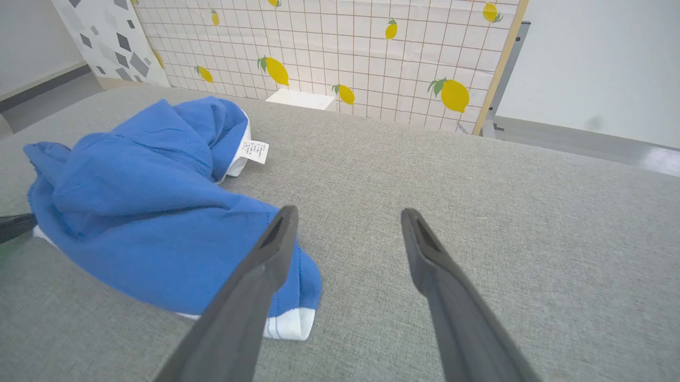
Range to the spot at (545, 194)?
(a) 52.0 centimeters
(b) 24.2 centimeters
b
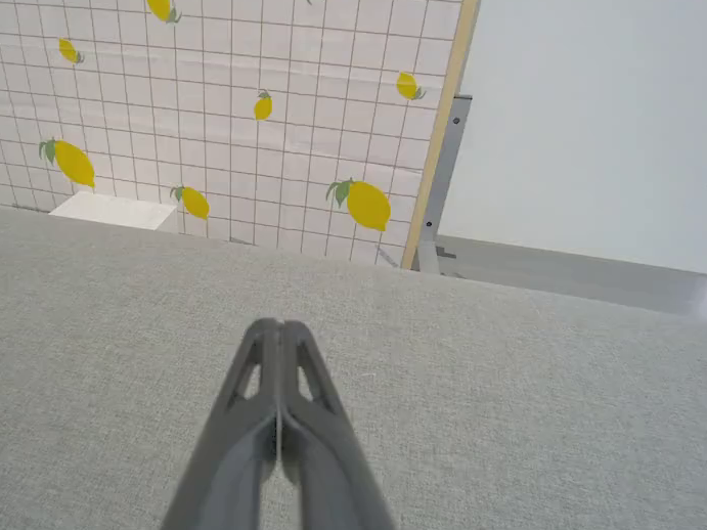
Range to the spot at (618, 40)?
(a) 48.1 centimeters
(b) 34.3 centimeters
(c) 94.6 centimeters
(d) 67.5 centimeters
c
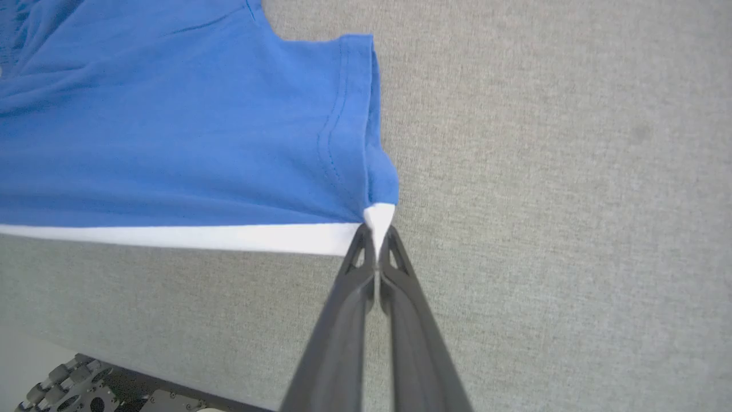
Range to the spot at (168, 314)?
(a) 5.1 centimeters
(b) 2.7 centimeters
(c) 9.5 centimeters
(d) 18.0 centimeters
d
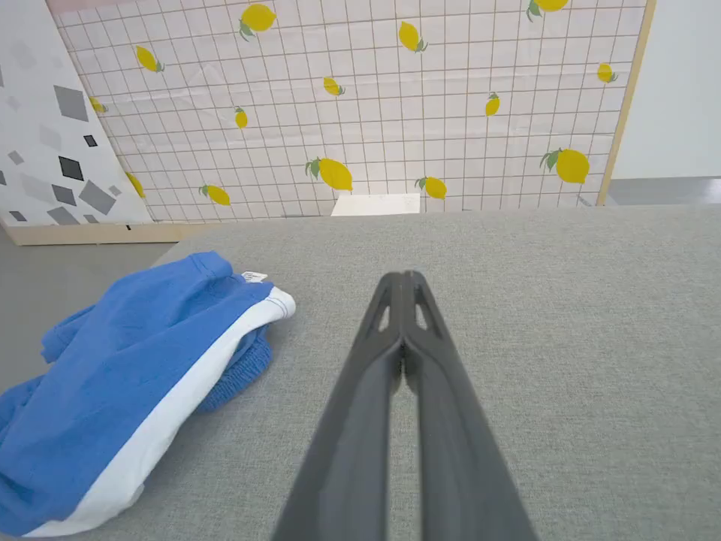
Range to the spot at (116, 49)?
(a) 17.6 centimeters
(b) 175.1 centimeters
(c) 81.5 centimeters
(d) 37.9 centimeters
c
